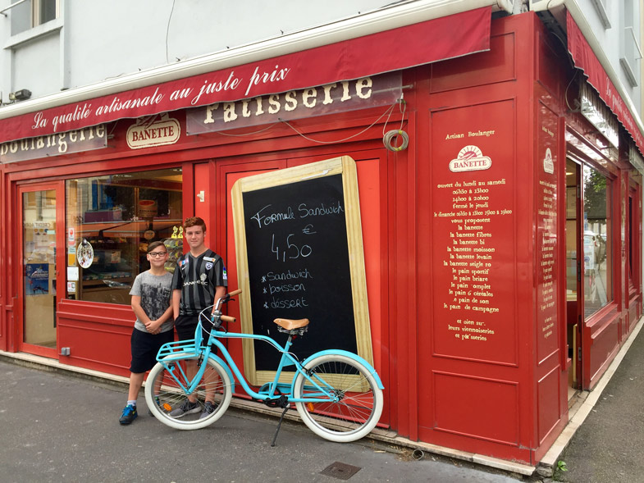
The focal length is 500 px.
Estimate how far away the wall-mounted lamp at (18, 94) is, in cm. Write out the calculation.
Edge pixels: (8, 98), (31, 92)
Real size: about 34.5 cm
Size in pixels = sqrt((31 - 8)^2 + (98 - 92)^2) = 24 px
Distance from the camera = focal length * real size / size in pixels = 500 * 34.5 / 24 = 718.8 cm
